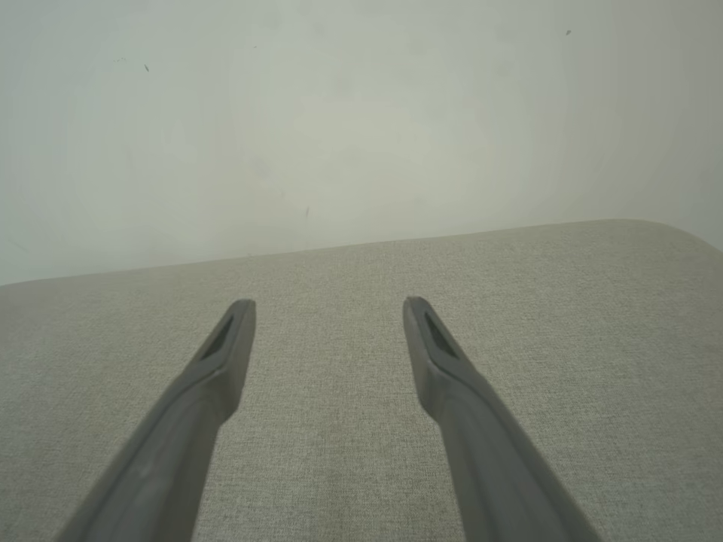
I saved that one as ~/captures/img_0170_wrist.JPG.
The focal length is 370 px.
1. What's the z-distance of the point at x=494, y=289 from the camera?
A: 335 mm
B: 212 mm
A
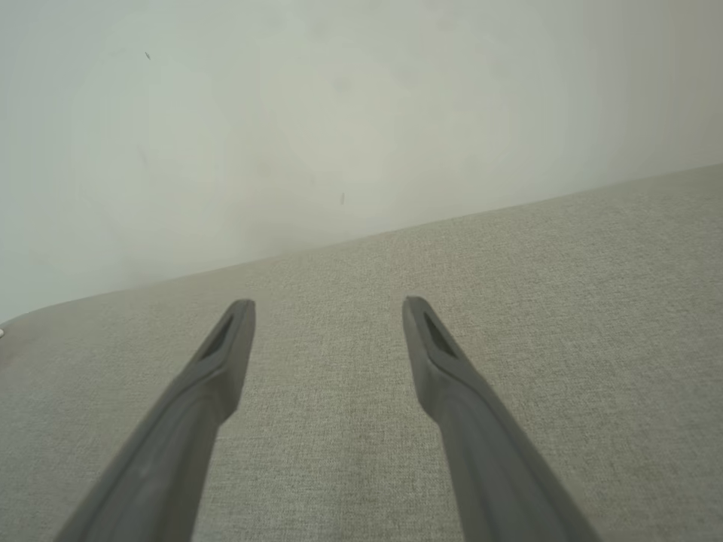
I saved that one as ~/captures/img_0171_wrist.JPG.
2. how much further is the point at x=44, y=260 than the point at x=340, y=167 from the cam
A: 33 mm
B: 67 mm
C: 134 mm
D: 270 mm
C
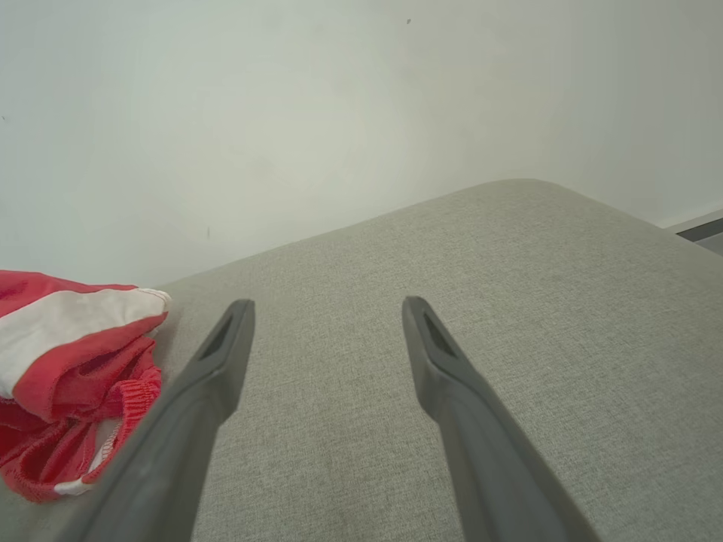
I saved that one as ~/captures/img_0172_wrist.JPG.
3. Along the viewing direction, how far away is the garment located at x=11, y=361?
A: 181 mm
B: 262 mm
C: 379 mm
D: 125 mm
A
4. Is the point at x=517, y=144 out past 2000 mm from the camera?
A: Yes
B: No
B
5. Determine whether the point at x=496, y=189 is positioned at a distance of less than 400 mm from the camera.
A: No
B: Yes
A
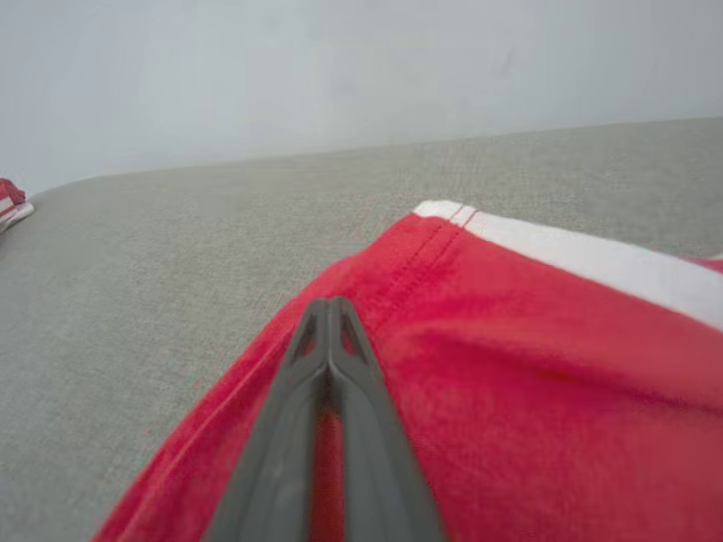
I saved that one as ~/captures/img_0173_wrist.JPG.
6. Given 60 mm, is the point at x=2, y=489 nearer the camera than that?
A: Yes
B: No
B
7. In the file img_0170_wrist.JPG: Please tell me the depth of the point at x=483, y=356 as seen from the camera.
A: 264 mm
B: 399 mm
A
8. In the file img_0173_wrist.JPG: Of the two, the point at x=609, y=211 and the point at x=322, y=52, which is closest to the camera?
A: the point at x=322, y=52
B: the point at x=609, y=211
B
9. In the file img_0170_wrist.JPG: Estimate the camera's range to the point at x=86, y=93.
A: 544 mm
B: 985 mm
A
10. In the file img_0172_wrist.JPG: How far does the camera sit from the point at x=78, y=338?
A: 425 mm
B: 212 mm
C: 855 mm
B
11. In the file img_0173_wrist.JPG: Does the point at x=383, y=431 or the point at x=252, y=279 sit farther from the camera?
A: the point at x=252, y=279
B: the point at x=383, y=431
A
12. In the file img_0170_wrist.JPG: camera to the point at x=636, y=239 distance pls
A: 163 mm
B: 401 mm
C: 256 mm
B
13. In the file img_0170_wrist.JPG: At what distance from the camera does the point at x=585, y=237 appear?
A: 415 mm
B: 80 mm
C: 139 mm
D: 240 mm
A
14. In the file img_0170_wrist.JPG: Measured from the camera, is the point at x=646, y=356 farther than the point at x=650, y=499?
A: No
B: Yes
B
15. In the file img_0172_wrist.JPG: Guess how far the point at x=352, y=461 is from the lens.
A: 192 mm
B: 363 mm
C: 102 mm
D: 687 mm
A
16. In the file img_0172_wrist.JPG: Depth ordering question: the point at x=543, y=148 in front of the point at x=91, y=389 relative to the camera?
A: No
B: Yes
A
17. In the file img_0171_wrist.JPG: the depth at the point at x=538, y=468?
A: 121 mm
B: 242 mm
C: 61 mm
C
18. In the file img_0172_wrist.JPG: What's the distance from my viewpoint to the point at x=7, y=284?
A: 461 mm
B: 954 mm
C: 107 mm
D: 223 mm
D
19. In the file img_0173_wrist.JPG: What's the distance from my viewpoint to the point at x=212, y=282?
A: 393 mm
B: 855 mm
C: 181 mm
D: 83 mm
C
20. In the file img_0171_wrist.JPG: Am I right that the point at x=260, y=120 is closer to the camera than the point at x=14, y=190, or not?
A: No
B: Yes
B
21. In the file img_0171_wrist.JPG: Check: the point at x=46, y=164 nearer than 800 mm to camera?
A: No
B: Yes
B
